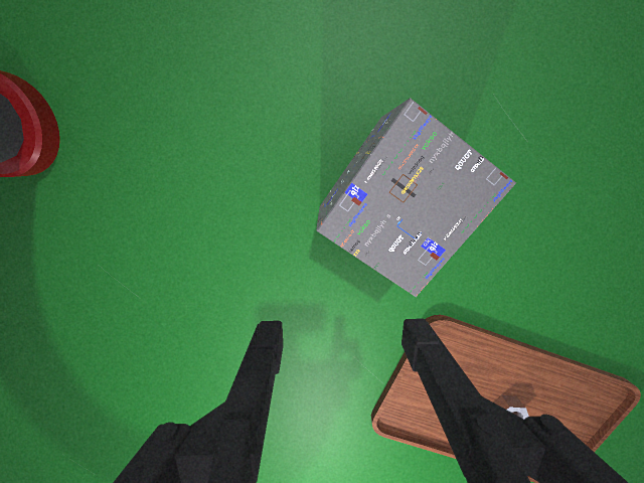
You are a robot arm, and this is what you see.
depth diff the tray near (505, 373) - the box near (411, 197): 0.15 metres
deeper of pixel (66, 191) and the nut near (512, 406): the nut near (512, 406)
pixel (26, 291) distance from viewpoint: 0.31 metres
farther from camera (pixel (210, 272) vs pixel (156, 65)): pixel (210, 272)
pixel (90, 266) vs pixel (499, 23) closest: pixel (499, 23)
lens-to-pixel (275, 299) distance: 0.31 metres
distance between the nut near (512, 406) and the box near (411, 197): 0.30 metres
